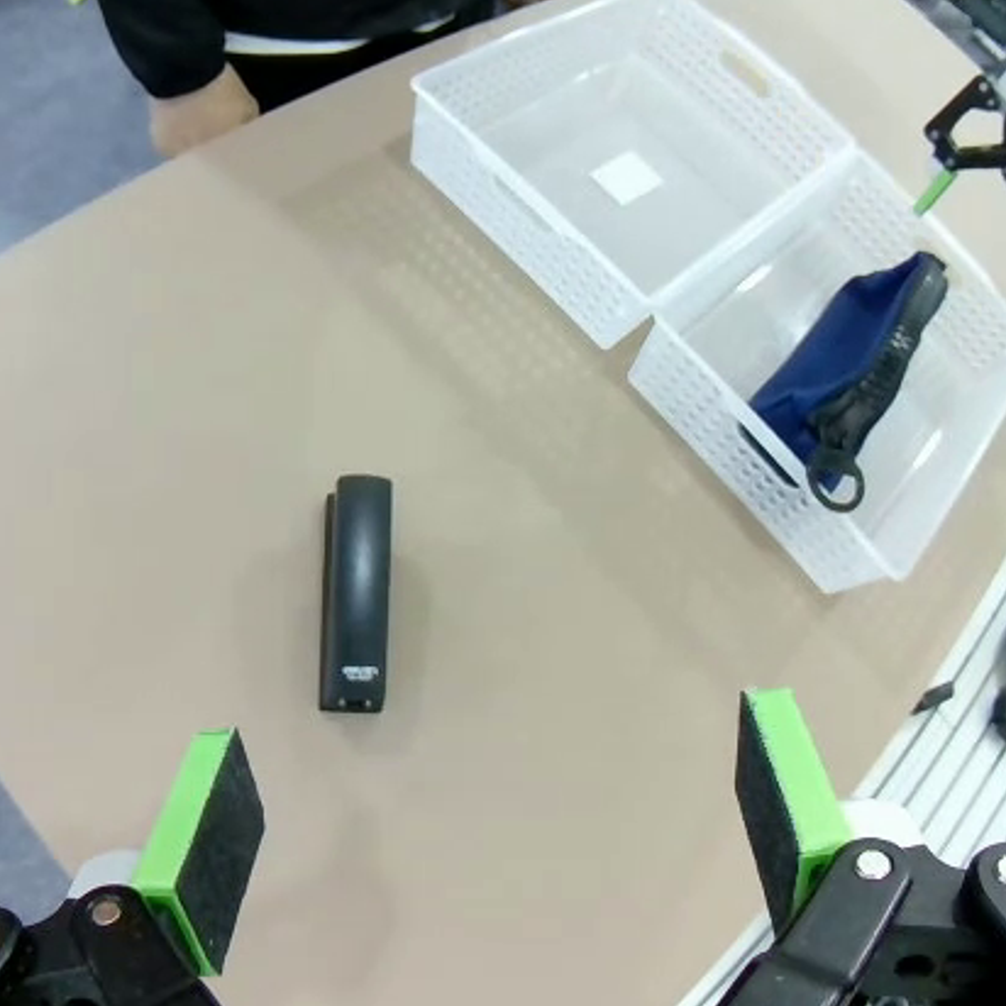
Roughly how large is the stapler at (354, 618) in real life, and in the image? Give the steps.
Physical size ~ 11.6 cm
Edges: (352, 712), (359, 475)
Size in pixels = sqrt((359 - 352)**2 + (712 - 475)**2) = 237 px
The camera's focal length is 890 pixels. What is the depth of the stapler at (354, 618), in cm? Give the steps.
Depth = focal length * physical size / size in pixels = 890 * 11.6 / 237 = 43.6 cm
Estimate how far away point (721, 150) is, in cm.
65.9
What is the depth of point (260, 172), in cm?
57.2
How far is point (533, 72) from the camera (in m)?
0.608
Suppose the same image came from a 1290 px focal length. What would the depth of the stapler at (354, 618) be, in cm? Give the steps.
Depth = focal length * physical size / size in pixels = 1290 * 11.6 / 237 = 63.1 cm
